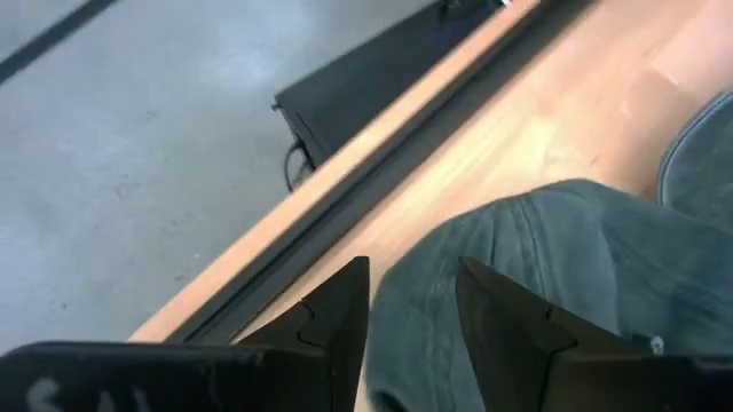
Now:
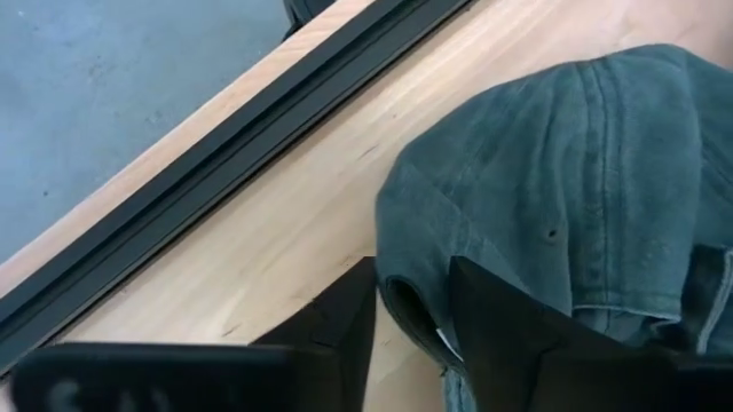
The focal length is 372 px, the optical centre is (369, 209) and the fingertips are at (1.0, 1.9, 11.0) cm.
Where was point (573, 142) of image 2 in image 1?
[513, 259]
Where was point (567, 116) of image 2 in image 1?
[505, 239]
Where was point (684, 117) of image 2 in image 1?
[592, 237]
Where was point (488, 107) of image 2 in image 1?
[447, 235]
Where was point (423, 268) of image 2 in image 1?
[400, 377]
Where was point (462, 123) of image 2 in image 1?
[429, 249]
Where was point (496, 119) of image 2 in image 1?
[454, 244]
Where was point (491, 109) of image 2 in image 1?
[450, 236]
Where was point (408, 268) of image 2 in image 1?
[389, 382]
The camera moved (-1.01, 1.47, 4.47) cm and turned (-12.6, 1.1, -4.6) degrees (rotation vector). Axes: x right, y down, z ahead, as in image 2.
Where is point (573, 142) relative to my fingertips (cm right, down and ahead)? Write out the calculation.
Same point in image 1: (513, 259)
Lens distortion: small
Corrected for the turn = (513, 259) rotated by (12.6, -1.1, 4.6) degrees = (503, 188)
Parallax in x = 503 − 573 = -70 px
Pixels from centre = 503 − 369 = 134 px
Depth = (focal length × move right − pixels from centre × move ahead) ÷ parallax = (372 × (-1.01) − 134 × 4.47) ÷ (-70) = (-375.72 − 598.98) ÷ (-70) = -974.7 ÷ (-70) = 13.9 cm
Right of the camera = (x − centre x) × depth ÷ focal length = (573 − 369) × 13.9 ÷ 372 = 7.6 cm
Down from the camera = (y − centre y) × depth ÷ focal length = (142 − 209) × 13.9 ÷ 372 = -2.5 cm
Offset = (right, down, depth) − fingertips = (7.6, -2.5, 13.9) − (1.0, 1.9, 11.0) = (6.6, -4.4, 2.9) cm
Between the fingers? no
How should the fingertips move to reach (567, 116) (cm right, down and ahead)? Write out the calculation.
Same point in image 1: (505, 239)
Lens distortion: small
Corrected for the turn = (505, 239) rotated by (12.6, -1.1, 4.6) degrees = (498, 168)
Parallax in x = 498 − 567 = -69 px
Pixels from centre = 498 − 369 = 129 px
Depth = (focal length × move right − pixels from centre × move ahead) ÷ parallax = (372 × (-1.01) − 129 × 4.47) ÷ (-69) = (-375.72 − 576.63) ÷ (-69) = -952.35 ÷ (-69) = 13.8 cm
Right of the camera = (x − centre x) × depth ÷ focal length = (567 − 369) × 13.8 ÷ 372 = 7.3 cm
Down from the camera = (y − centre y) × depth ÷ focal length = (116 − 209) × 13.8 ÷ 372 = -3.5 cm
Offset = (right, down, depth) − fingertips = (7.3, -3.5, 13.8) − (1.0, 1.9, 11.0) = (6.3, -5.4, 2.8) cm
Between the fingers? no
